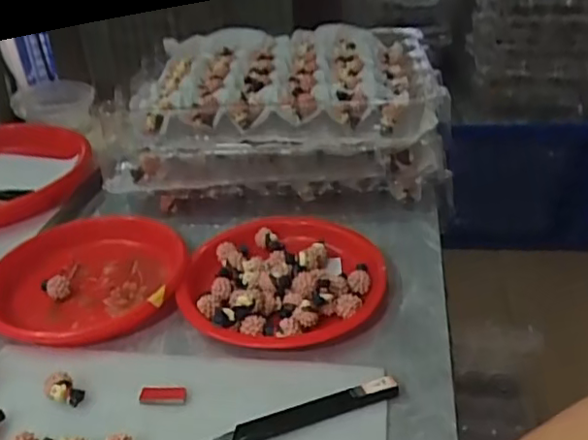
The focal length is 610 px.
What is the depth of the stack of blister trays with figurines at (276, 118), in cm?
71.2
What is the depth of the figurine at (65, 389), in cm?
43.8
